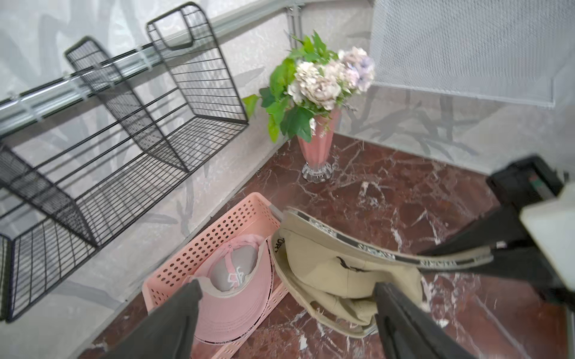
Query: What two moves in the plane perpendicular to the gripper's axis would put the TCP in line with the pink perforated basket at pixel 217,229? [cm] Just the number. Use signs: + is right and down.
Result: [-16, 23]
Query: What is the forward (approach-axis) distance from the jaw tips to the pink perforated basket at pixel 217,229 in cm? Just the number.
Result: 31
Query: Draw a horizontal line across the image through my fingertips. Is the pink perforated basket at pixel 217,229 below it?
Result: no
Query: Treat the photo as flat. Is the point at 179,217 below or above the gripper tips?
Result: above
